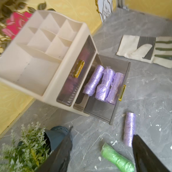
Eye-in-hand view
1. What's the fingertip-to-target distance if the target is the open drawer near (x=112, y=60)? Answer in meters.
0.260 meters from the fingertips.
